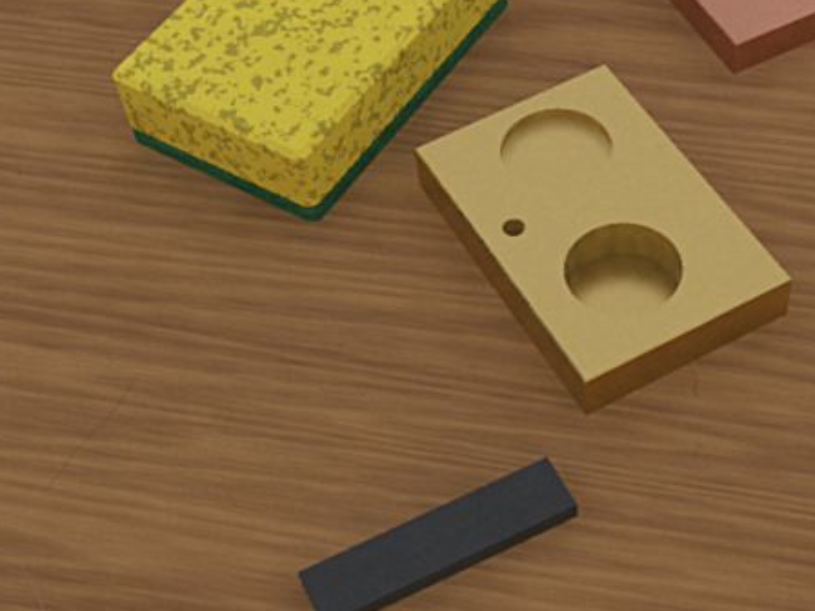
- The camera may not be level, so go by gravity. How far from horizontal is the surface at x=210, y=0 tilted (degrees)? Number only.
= 0
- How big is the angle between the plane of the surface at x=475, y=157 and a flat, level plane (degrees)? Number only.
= 0
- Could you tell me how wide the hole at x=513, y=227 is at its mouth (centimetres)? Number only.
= 0.7
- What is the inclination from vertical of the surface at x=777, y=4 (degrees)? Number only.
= 90
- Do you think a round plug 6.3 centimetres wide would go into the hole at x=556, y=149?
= No.
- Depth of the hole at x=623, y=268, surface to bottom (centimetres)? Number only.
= 1.4
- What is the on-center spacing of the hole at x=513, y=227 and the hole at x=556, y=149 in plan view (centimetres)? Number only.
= 3.3
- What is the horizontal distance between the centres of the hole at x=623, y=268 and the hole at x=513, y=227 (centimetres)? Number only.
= 3.5
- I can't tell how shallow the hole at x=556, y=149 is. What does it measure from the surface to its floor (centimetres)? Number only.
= 0.4
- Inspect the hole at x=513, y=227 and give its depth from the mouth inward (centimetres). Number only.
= 0.5
